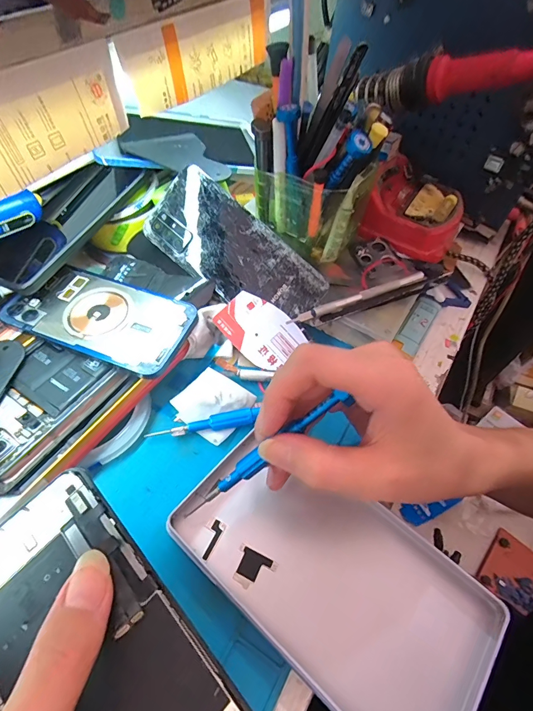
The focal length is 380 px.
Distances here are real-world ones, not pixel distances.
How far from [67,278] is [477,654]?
1.238 feet

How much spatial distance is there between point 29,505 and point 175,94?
262mm

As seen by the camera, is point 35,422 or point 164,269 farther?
point 164,269

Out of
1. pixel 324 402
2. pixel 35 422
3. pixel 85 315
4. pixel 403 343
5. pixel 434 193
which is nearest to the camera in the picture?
pixel 324 402

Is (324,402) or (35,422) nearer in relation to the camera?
(324,402)

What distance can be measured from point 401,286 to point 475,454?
0.153 metres

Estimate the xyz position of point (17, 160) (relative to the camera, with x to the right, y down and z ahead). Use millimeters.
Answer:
(-124, -97, 187)

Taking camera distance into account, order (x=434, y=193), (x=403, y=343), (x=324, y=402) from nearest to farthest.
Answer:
(x=324, y=402)
(x=403, y=343)
(x=434, y=193)

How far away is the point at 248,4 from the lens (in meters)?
0.274

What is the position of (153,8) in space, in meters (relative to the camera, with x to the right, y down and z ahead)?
(-0.065, -0.199, 0.216)

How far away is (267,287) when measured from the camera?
308 millimetres

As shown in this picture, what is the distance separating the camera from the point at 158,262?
0.333 m

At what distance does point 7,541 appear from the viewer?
173mm

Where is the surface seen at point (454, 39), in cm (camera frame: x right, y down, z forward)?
(19.8, -33.1, 39.4)

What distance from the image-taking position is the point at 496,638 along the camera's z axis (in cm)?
20.8

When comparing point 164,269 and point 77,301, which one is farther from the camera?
point 164,269

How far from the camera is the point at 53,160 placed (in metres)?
0.200

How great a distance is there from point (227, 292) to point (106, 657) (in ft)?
0.783

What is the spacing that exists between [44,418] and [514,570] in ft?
3.960

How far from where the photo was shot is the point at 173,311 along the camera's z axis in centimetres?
29.1

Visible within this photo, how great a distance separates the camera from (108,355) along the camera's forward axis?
268 mm

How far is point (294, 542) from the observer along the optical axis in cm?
23.4

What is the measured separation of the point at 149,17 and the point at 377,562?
351 mm
